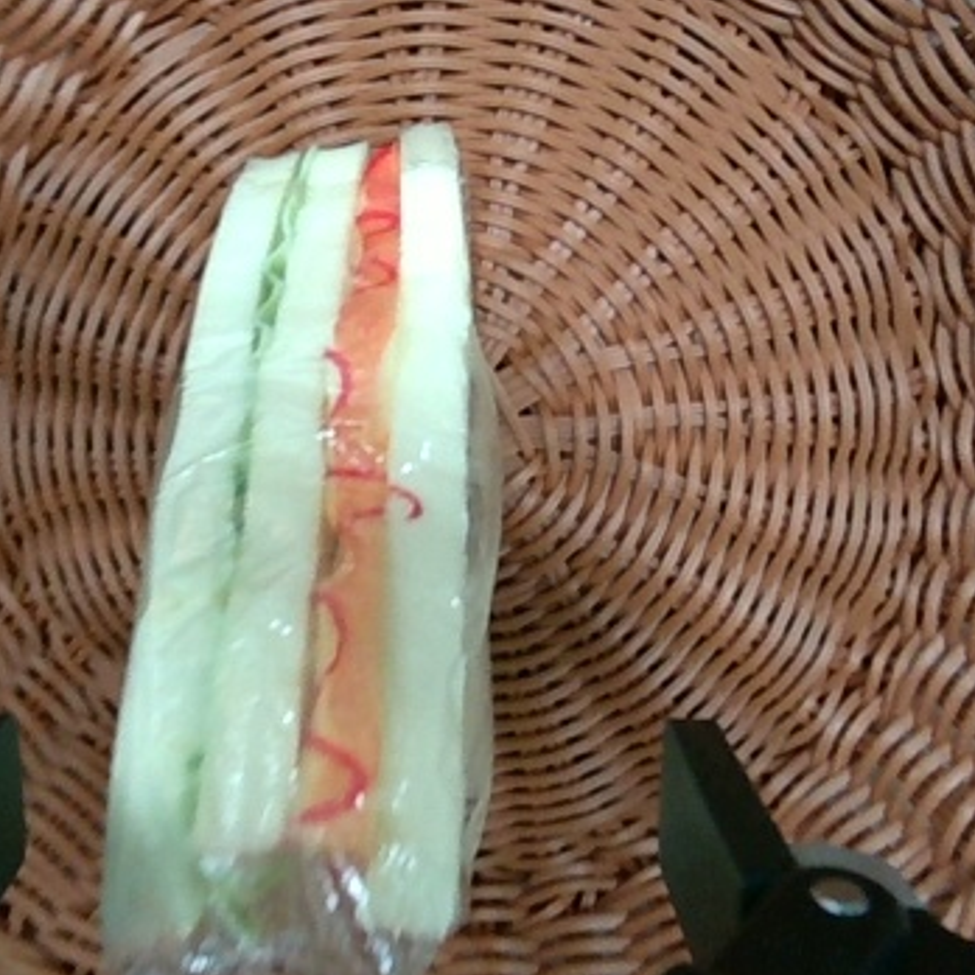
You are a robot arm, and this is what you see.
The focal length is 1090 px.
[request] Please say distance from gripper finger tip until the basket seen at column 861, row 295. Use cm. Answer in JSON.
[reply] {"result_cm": 14.4}
